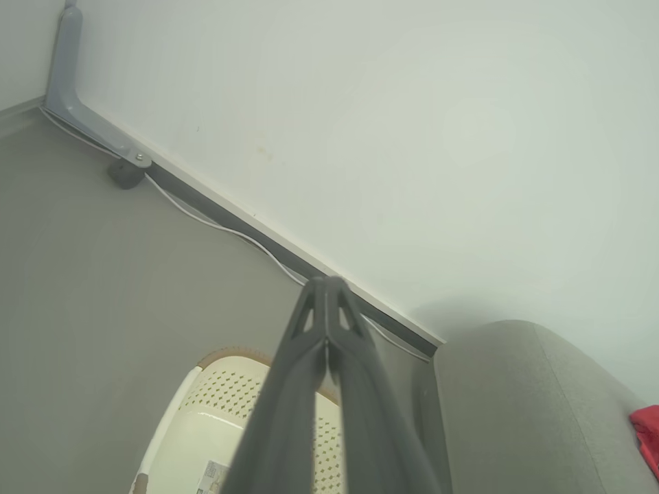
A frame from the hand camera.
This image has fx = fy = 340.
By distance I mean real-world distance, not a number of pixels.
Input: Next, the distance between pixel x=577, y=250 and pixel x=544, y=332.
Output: About 19.9 cm.
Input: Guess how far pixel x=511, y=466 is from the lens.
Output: Close to 48.5 cm.
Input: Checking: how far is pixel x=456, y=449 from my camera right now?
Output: 57.5 cm.
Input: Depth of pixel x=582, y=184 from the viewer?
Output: About 61.4 cm from the camera.
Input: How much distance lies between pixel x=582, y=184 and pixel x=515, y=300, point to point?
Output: About 31.3 cm.
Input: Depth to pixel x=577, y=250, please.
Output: 69.5 cm, roughly.
